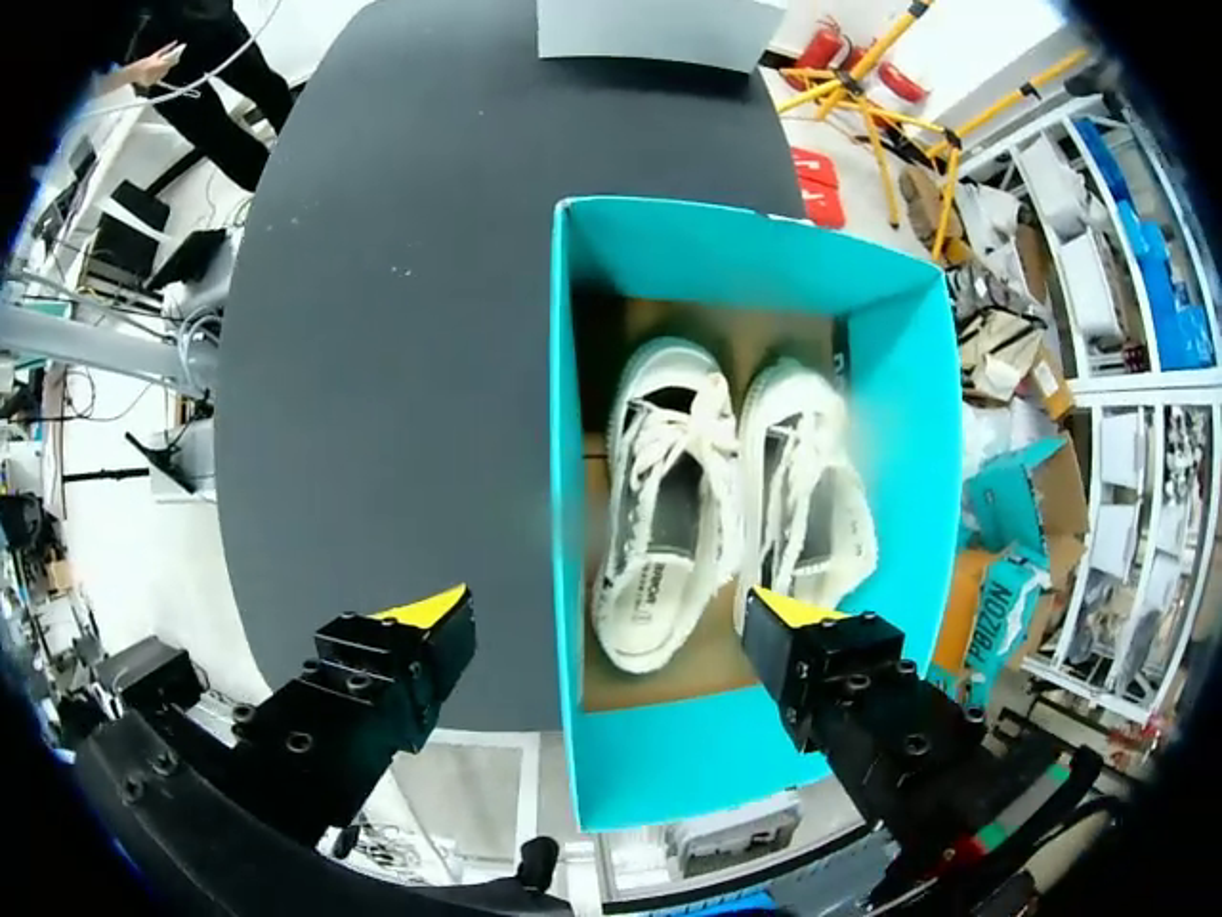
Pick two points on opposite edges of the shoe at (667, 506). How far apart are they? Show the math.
Physical size ≈ 8.3 cm
Endpoints: (611, 502), (737, 513)
Size in the image = √((737 - 611)² + (513 - 502)²) = 126 px
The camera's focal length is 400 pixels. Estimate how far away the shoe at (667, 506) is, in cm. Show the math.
Depth = focal length × physical size / size in the image = 400 × 8.3 / 126 = 26.3 cm
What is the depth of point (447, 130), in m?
0.312
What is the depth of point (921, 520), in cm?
24.7
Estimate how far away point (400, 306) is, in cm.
31.6
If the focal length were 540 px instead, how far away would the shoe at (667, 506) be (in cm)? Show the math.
Depth = focal length × physical size / size in the image = 540 × 8.3 / 126 = 35.6 cm
